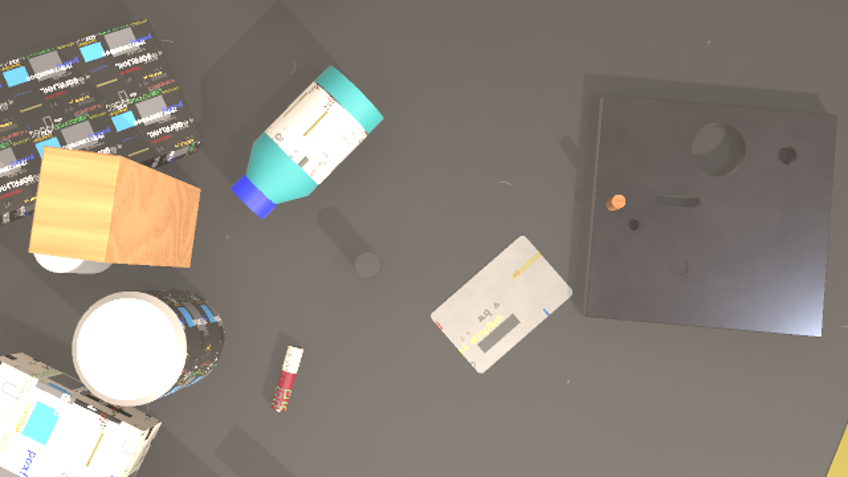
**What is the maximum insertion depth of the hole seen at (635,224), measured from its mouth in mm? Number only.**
9

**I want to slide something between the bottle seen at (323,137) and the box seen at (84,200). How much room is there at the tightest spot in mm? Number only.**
25

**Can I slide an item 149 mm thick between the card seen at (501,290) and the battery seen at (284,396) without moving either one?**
No.

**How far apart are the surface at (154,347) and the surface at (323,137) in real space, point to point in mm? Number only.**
175

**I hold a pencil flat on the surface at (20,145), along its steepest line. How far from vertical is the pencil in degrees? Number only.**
68

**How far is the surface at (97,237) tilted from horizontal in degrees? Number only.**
0

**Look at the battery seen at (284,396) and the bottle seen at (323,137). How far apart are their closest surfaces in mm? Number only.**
88

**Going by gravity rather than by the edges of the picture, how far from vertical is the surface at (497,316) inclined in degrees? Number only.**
90

